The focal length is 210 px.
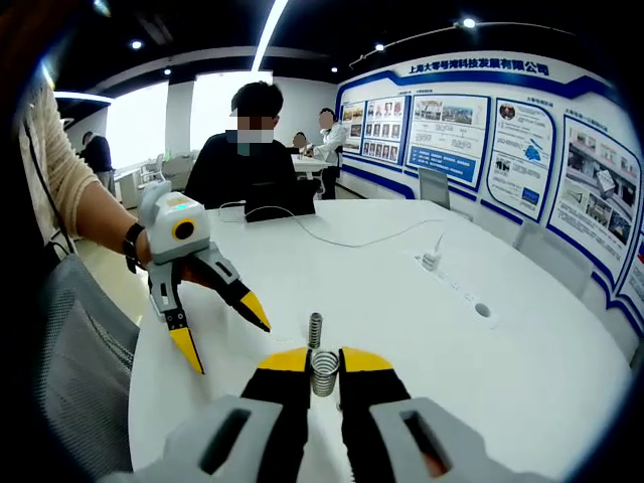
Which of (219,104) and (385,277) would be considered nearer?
(385,277)

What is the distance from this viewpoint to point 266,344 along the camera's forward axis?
9.91 inches

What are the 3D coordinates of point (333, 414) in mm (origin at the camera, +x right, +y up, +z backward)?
(8, -175, -176)

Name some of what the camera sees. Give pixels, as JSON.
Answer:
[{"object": "small spring", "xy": [322, 373]}]

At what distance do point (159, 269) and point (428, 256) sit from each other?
18.94 inches

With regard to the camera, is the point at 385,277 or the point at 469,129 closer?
the point at 385,277

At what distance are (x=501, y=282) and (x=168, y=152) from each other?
15.941ft

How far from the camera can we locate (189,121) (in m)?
2.941

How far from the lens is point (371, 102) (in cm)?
288.7

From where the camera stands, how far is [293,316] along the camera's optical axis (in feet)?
0.997

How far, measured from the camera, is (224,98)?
302.4 centimetres

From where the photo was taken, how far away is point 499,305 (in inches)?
13.31

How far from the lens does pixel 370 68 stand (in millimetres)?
2634

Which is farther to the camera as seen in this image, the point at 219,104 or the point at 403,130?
the point at 219,104

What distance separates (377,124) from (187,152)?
3578 millimetres

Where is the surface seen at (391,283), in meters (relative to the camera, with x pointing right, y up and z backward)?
(0.128, -0.066, -0.395)

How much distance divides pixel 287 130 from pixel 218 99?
5.355 feet

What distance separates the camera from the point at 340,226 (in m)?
0.617
